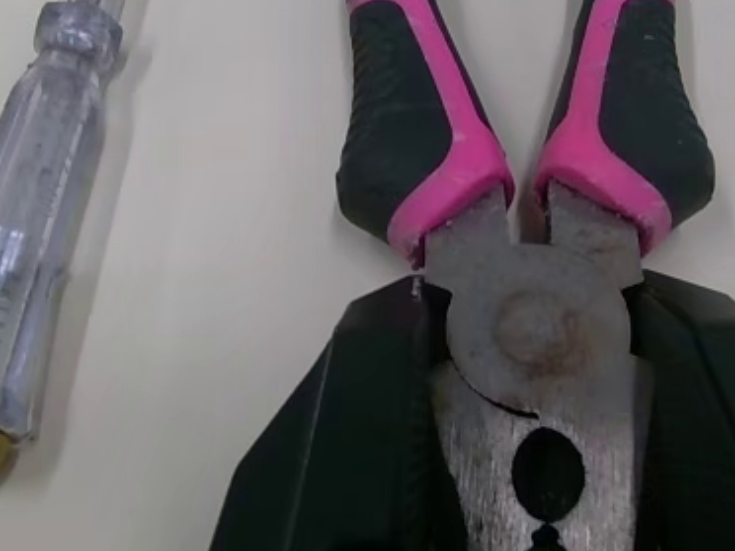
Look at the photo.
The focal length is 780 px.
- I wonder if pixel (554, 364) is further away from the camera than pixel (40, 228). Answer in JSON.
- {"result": false}
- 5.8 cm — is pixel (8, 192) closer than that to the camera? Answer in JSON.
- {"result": false}
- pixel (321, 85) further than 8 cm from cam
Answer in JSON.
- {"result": true}
